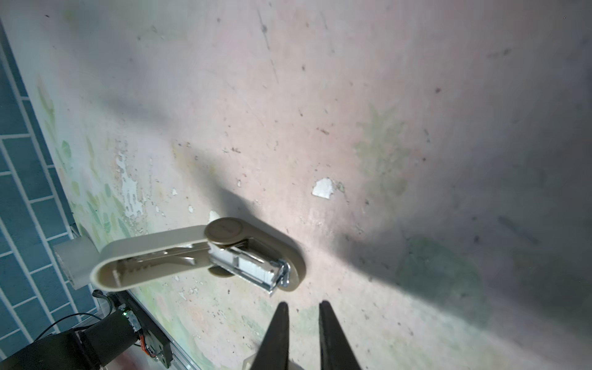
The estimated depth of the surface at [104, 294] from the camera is 410 millimeters.
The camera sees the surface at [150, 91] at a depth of 158 millimeters.
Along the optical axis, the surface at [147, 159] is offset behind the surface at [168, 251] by 76 millimeters.
